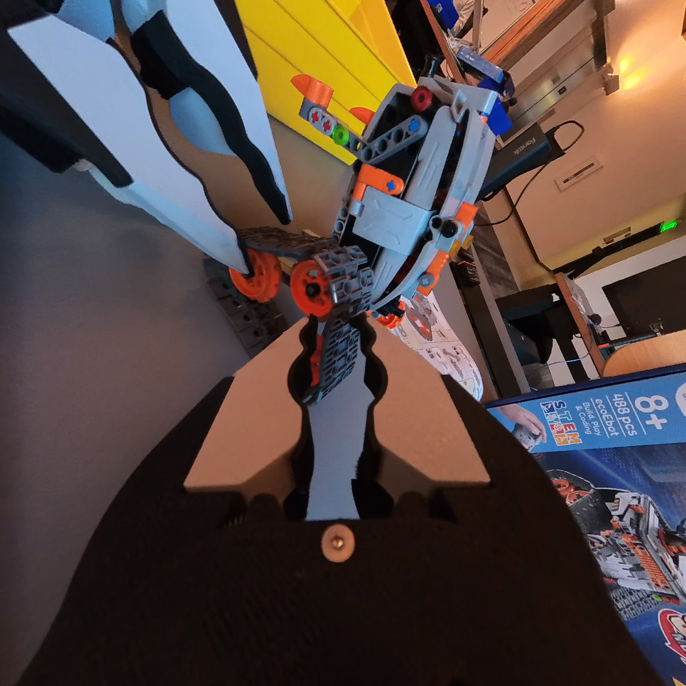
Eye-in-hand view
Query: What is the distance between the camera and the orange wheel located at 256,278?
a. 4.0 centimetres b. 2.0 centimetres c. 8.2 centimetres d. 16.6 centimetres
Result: d. 16.6 centimetres
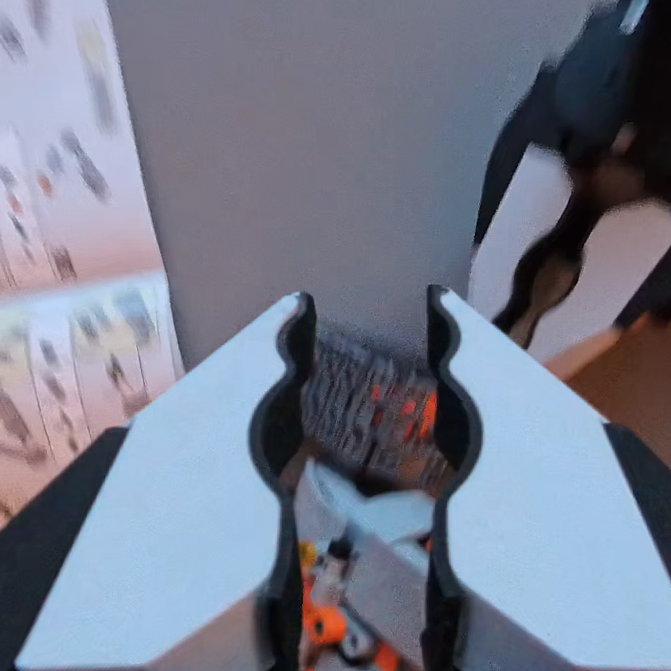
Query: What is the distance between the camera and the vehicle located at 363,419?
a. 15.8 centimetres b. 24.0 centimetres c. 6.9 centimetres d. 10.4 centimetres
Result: b. 24.0 centimetres
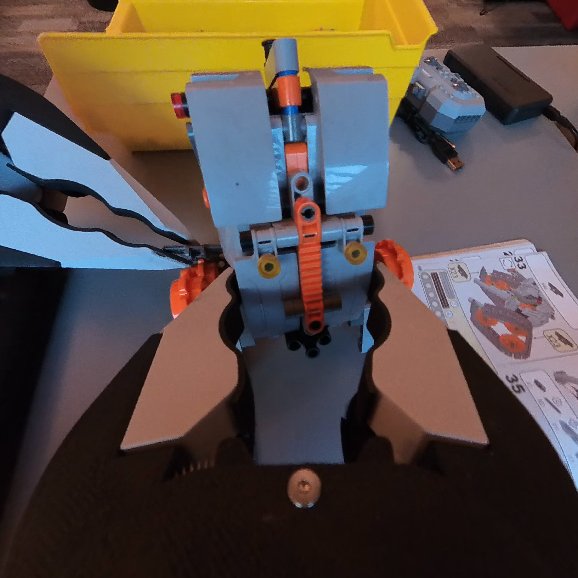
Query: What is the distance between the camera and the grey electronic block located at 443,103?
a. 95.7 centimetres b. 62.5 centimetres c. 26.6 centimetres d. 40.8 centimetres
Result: c. 26.6 centimetres
